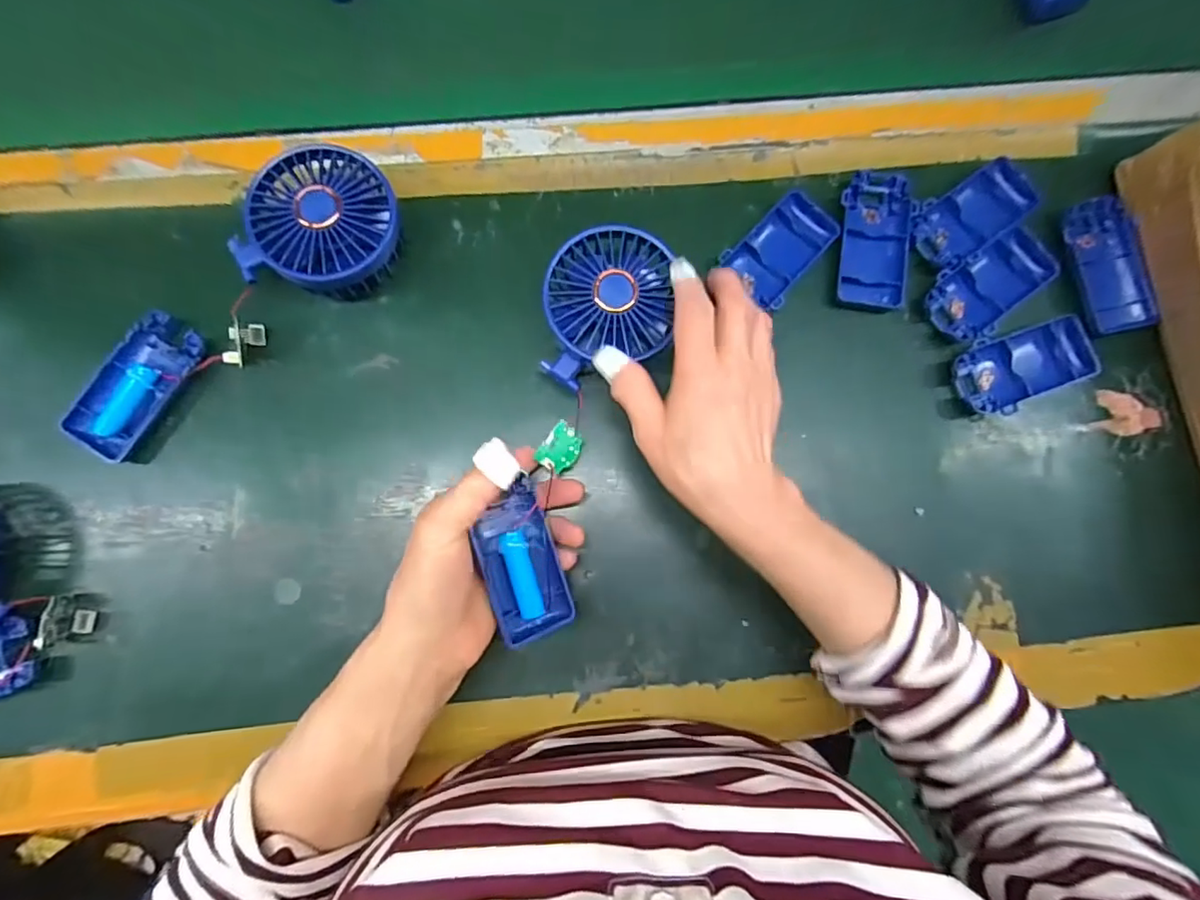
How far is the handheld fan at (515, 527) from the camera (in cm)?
33.9
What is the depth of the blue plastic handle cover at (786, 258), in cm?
38.2
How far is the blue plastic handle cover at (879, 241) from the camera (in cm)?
38.3
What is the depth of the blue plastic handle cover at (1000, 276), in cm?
38.1
